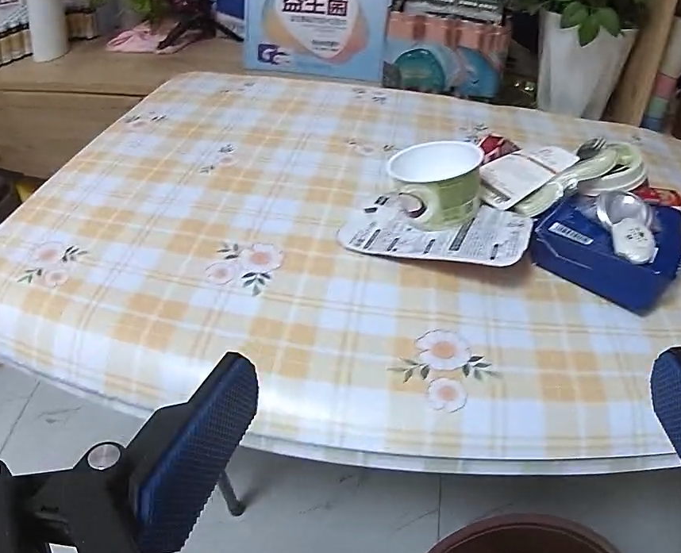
Q1. In terms of distance from the camera, by what margin does the surface at x=510, y=70 exceed the surface at x=179, y=538, in millimeters? Format: JSON
A1. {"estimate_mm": 846}

Q2. Report the depth value at the surface at x=580, y=403. I need it in millimeters. Format: JSON
A2. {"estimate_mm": 310}

Q3. What depth does the camera see the surface at x=71, y=382 at, in millimeters? Format: JSON
A3. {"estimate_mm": 345}

Q4. distance camera the surface at x=499, y=492
I need it in millimeters. Format: JSON
A4. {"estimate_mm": 745}

